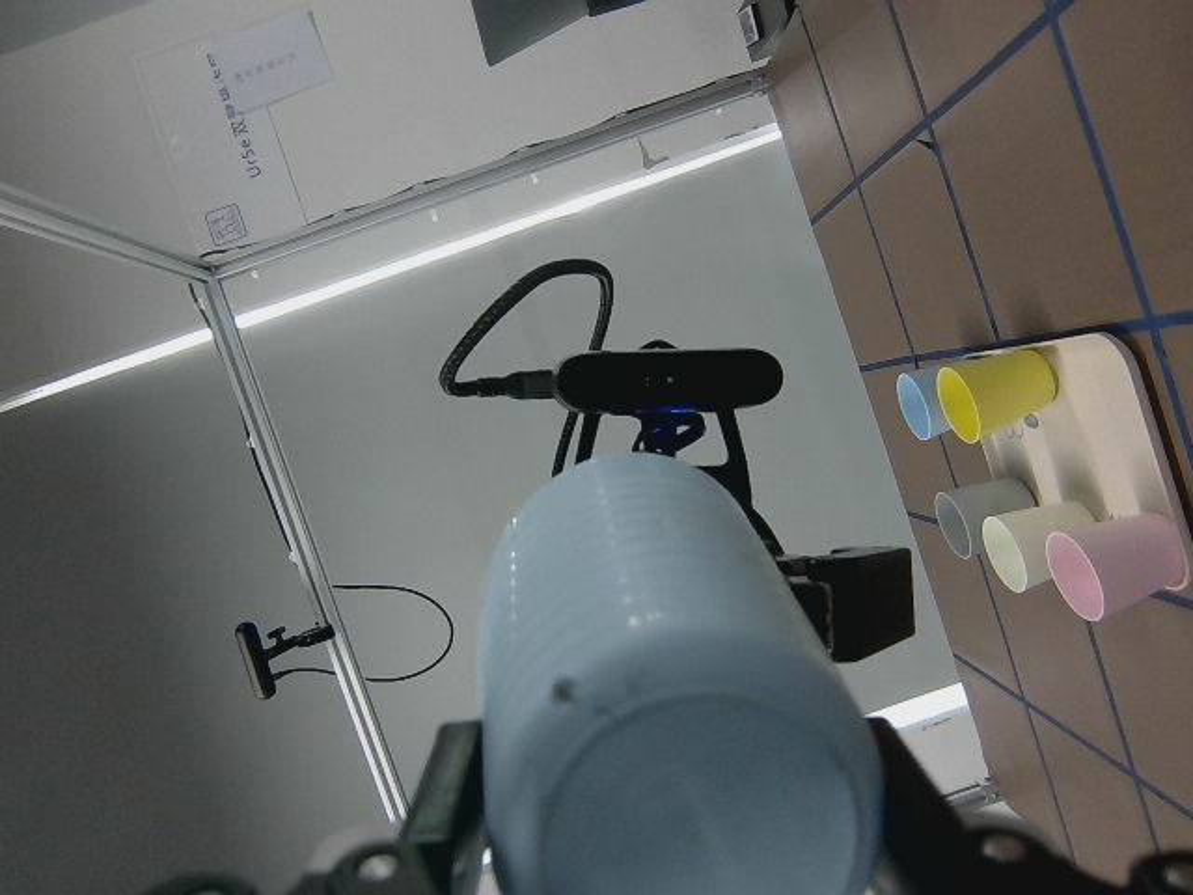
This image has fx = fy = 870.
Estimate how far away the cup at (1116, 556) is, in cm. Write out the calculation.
True size ≈ 6.9 cm
Edges: (1108, 520), (1127, 606)
Apparent size = √((1127 − 1108)² + (606 − 520)²) = 88 px
Depth = focal length × true size ÷ apparent size = 870 × 6.9 ÷ 88 = 68.2 cm
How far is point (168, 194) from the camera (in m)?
2.492
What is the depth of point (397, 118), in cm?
246.8
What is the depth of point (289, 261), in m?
1.412
